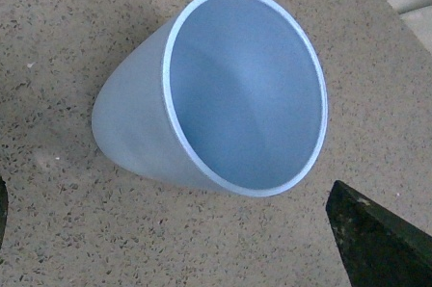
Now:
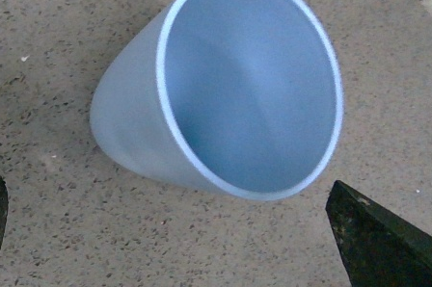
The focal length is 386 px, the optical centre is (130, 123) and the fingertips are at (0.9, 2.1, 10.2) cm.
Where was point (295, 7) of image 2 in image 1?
[285, 21]
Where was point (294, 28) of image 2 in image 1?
[284, 40]
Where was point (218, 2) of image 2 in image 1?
[216, 17]
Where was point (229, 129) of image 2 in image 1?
[225, 132]
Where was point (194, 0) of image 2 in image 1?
[194, 15]
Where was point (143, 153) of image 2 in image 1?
[147, 154]
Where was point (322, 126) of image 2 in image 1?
[309, 131]
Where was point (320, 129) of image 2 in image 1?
[307, 134]
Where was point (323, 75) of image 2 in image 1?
[310, 84]
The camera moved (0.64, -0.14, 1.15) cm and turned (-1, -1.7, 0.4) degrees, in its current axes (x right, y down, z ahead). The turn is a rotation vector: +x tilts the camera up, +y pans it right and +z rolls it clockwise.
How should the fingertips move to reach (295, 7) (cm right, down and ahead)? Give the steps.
Match in image 1: (285, 21)
Lens distortion: small
Corrected for the turn = (285, 21) rotated by (1, 1.7, -0.4) degrees = (299, 11)
Parallax in x = 299 − 295 = 4 px, too small to triangulate
Depth ≈ 13.8 cm
Right of the camera = (x − centre x) × depth ÷ focal length = (295 − 130) × 13.8 ÷ 386 = 5.9 cm
Down from the camera = (y − centre y) × depth ÷ focal length = (7 − 123) × 13.8 ÷ 386 = -4.1 cm
From the fingertips = (right, down, depth) − fingertips = (5.9, -4.1, 13.8) − (0.9, 2.1, 10.2) = (5.0, -6.2, 3.6) cm
Is that point where the fingertips would close? no
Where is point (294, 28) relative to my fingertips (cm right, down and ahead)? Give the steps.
Match in image 1: (284, 40)
Lens distortion: small
Corrected for the turn = (284, 40) rotated by (1, 1.7, -0.4) degrees = (297, 31)
Parallax in x = 297 − 294 = 3 px, too small to triangulate
Depth ≈ 14.5 cm
Right of the camera = (x − centre x) × depth ÷ focal length = (294 − 130) × 14.5 ÷ 386 = 6.2 cm
Down from the camera = (y − centre y) × depth ÷ focal length = (28 − 123) × 14.5 ÷ 386 = -3.6 cm
From the fingertips = (right, down, depth) − fingertips = (6.2, -3.6, 14.5) − (0.9, 2.1, 10.2) = (5.3, -5.7, 4.3) cm
Is that point where the fingertips would close? no
